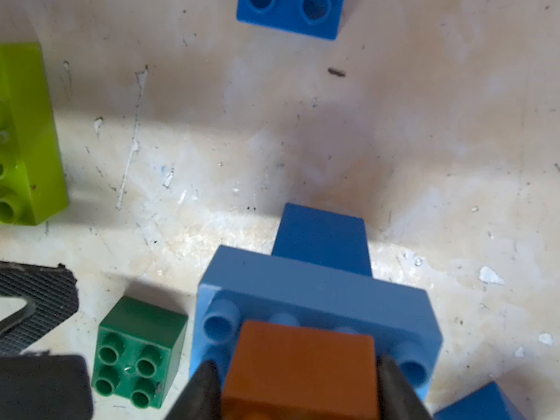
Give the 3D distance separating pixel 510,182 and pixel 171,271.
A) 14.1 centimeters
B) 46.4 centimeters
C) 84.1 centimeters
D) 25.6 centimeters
A
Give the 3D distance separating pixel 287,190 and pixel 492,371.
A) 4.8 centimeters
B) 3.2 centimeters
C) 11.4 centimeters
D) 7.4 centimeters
C
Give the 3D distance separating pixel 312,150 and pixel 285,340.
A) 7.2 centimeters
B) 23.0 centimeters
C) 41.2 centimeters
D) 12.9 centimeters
A
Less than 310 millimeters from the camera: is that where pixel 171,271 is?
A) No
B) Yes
B
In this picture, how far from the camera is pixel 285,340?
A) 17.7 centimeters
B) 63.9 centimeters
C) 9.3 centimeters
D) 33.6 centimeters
C
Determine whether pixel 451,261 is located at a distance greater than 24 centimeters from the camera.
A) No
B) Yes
A
